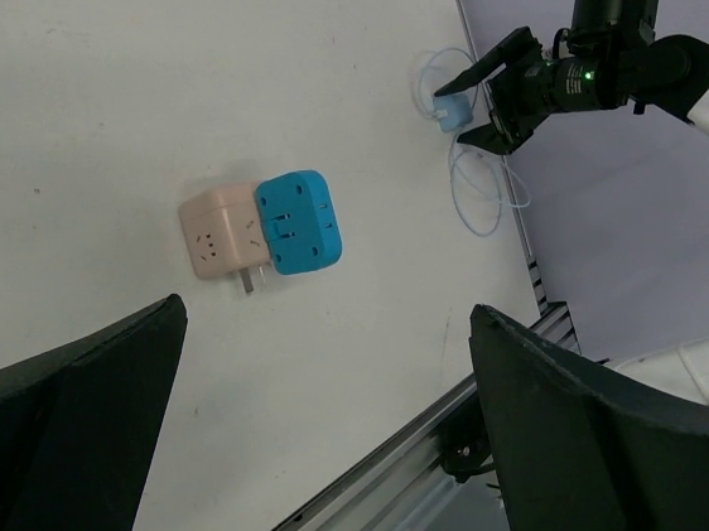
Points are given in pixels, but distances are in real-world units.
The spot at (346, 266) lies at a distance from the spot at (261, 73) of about 19.2 centimeters.
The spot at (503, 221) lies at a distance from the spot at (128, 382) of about 65.8 centimeters.
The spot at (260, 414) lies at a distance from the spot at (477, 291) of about 34.5 centimeters.
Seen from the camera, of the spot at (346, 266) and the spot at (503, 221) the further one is the spot at (503, 221).
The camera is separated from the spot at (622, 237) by 71.4 centimeters.
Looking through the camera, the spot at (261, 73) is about 43.5 centimeters away.
